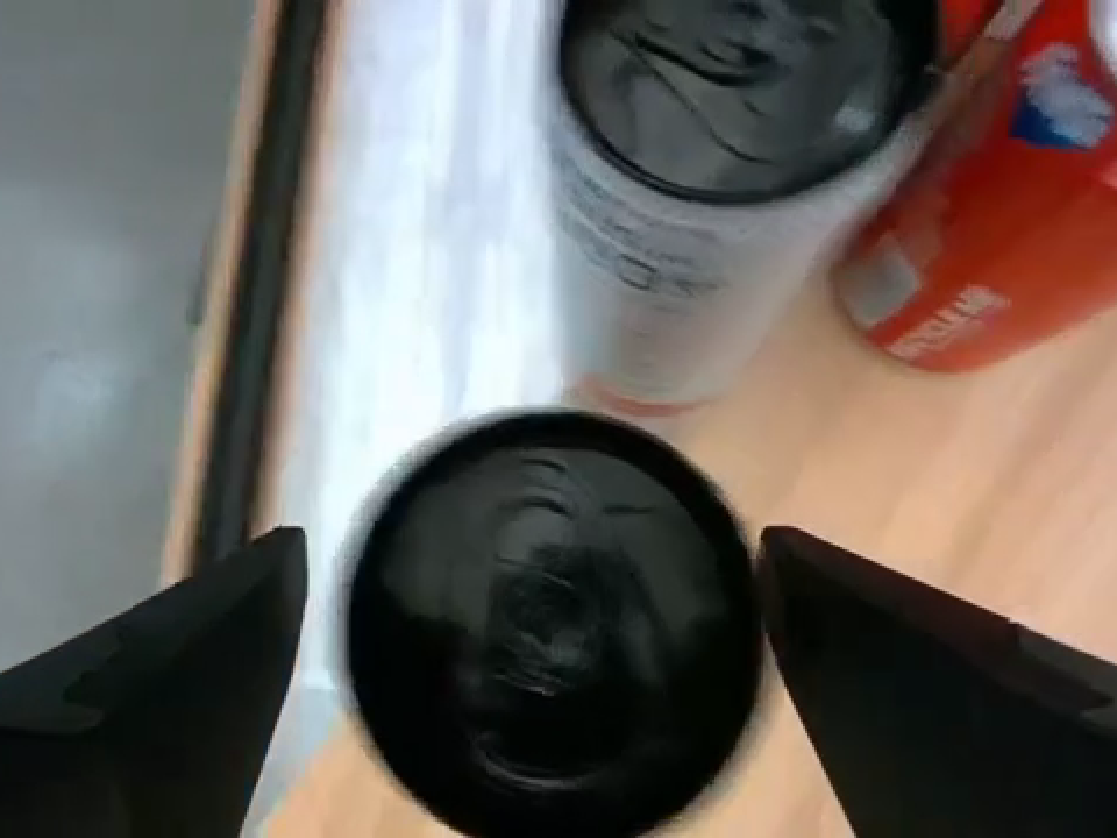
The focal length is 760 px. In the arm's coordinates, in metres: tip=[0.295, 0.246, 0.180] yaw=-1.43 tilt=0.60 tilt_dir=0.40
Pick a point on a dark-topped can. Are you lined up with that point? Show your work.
Dark-topped can: pixel (548, 611)
Where the gripper would land if it went straight down: (525, 558)
Error right in the image ≈ 0.004 m
Error up in the image ≈ -0.008 m
Image right, in the arm's axes = (cos(yaw), sin(yaw)) = (cos(-1.43), sin(-1.43)) = (0.140, -0.990)
Image up, in the arm's axes = (-sin(yaw), cos(yaw)) = (0.990, 0.140)
Move = error right × image right + error up × image up = 0.004 × (0.140, -0.990) + (-0.008) × (0.990, 0.140) = (-0.007, -0.005) m
New position = tip + move = (0.295, 0.246) + (-0.007, -0.005) = (0.288, 0.241) m
Distance to move = √((-0.007)² + (-0.005)²) = 0.009 m
Lined up (within 0.02 m)? 0.009 < 0.02, so yes
